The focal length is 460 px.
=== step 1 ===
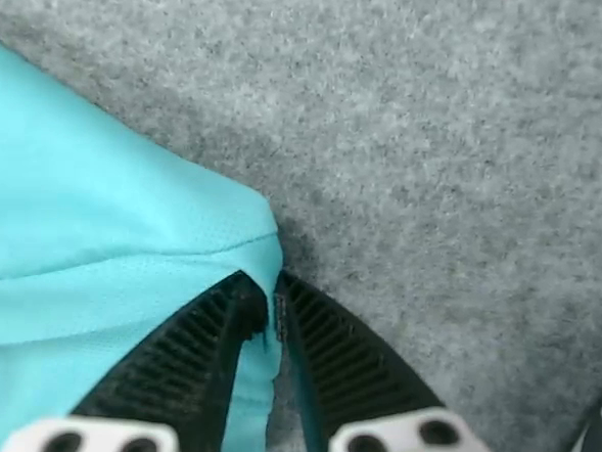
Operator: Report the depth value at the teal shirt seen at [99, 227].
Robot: Maybe 0.124 metres.
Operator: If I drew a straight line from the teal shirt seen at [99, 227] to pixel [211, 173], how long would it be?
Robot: Looks like 0.033 metres.
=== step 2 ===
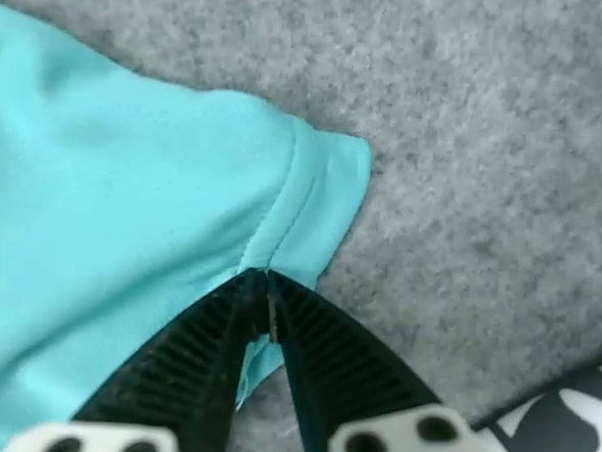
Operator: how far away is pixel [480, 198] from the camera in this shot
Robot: Estimated at 0.123 metres.
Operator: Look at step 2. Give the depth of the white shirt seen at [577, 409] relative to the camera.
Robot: The camera is 0.122 metres from the white shirt seen at [577, 409].
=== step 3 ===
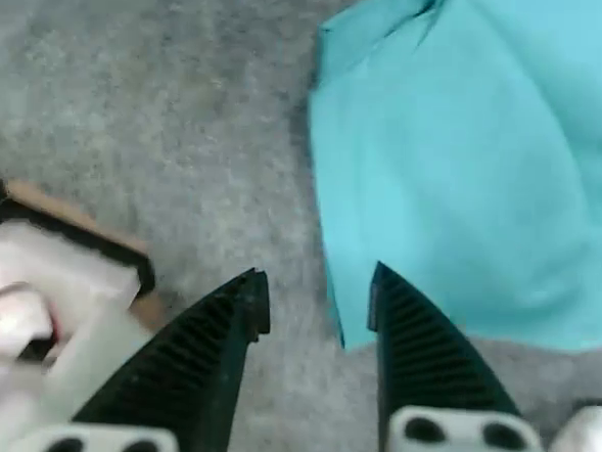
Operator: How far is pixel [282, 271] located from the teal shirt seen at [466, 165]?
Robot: 0.080 metres or so.
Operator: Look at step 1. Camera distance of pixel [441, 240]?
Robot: 0.136 metres.
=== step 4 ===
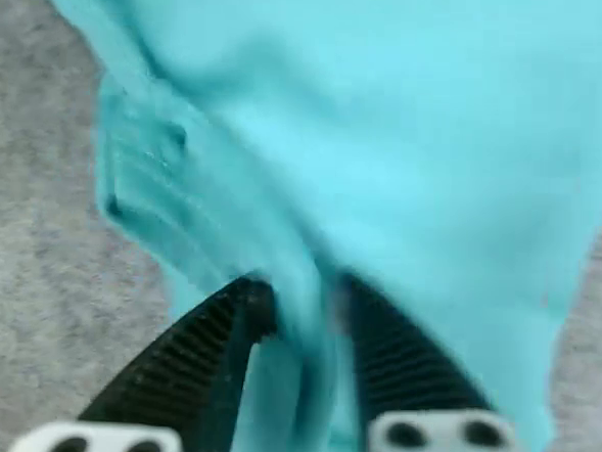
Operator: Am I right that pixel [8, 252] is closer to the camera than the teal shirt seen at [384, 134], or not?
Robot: no
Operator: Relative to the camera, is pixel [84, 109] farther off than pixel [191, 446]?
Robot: yes
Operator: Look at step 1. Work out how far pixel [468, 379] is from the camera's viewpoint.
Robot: I'd say 0.142 metres.
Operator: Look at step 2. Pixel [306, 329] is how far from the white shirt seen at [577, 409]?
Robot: Around 0.076 metres, point to point.
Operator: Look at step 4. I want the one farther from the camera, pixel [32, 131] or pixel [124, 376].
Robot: Pixel [32, 131].
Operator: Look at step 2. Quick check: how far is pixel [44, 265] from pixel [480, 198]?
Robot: That's roughly 0.108 metres.
